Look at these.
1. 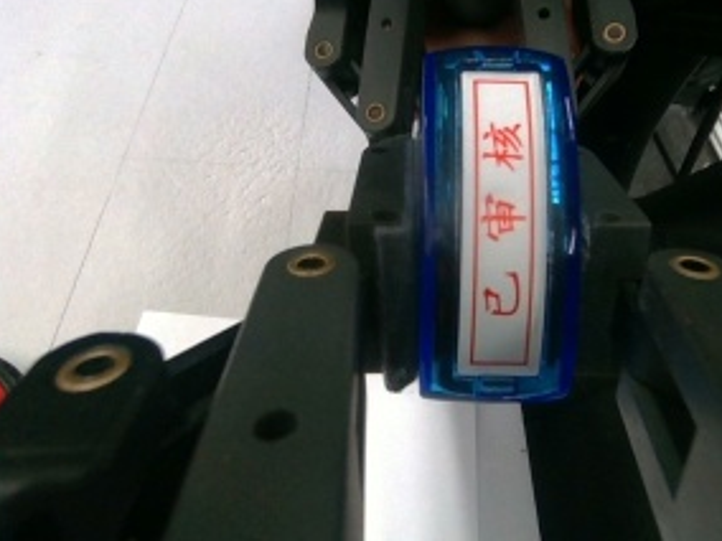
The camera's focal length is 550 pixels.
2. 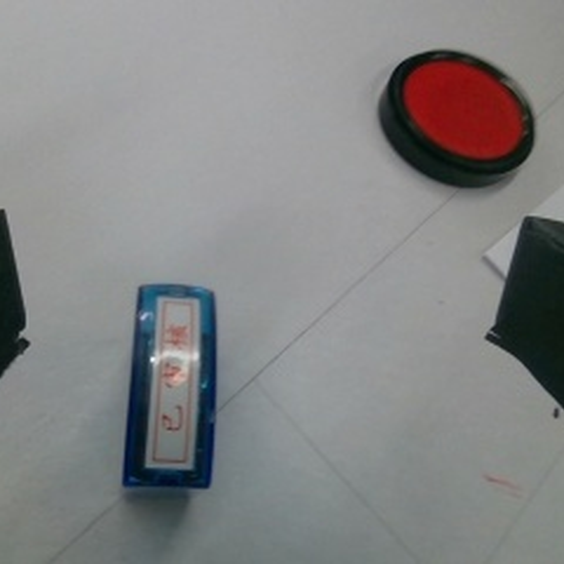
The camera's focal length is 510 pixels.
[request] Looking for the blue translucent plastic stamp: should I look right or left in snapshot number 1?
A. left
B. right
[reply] B.
